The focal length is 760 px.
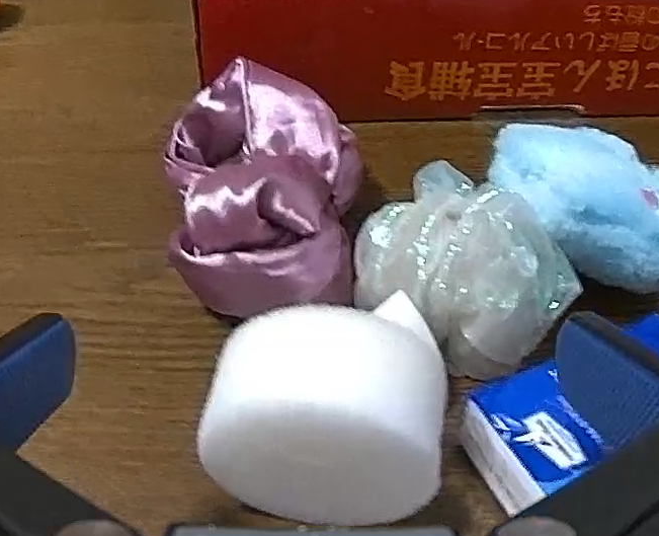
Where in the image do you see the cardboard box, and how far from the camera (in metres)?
(500, 74), 0.344 metres

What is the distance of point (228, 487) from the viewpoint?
0.190 metres

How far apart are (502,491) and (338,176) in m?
0.128

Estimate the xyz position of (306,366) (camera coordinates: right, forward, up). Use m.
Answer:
(-0.005, 0.169, -0.022)

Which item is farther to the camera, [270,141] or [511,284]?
[270,141]

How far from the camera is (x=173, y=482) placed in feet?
0.689

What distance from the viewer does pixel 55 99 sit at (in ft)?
1.224

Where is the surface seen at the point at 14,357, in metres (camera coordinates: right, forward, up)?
(-0.053, 0.120, -0.016)

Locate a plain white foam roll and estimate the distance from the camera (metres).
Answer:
(323,418), 0.165 metres

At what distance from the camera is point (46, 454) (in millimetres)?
214

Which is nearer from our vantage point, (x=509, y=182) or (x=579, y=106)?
(x=509, y=182)

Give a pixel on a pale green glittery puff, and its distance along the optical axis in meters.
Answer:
[460,256], 0.217 meters

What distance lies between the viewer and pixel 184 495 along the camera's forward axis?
8.14 inches

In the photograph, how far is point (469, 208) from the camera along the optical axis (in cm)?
22.5

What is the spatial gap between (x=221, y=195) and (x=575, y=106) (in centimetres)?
21.6

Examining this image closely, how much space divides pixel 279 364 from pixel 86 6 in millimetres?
386

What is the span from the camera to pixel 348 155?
0.918 feet

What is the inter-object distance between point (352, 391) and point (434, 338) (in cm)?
6.2

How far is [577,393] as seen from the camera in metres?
0.134

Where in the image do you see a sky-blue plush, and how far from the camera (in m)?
(596, 206), 0.225 m

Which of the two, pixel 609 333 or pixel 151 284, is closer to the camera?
pixel 609 333
